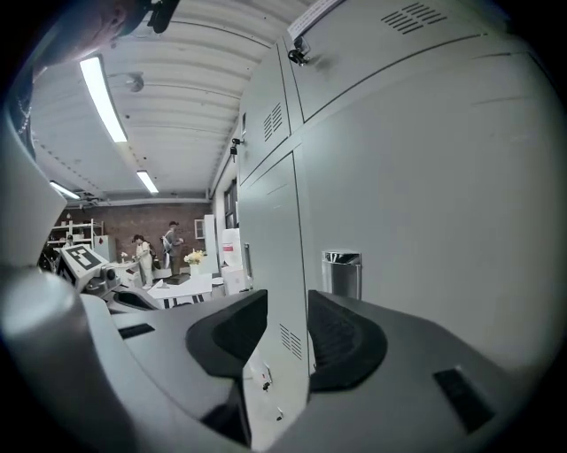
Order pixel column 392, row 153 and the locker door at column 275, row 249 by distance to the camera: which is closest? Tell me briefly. Going with pixel column 392, row 153.
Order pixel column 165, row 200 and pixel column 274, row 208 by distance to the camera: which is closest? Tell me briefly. Going with pixel column 274, row 208.
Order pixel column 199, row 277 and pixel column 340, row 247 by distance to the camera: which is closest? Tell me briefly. Going with pixel column 340, row 247.
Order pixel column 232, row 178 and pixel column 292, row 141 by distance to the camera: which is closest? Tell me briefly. Going with pixel column 292, row 141.
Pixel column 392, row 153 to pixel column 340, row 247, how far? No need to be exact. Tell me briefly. Straight line: 4 in.
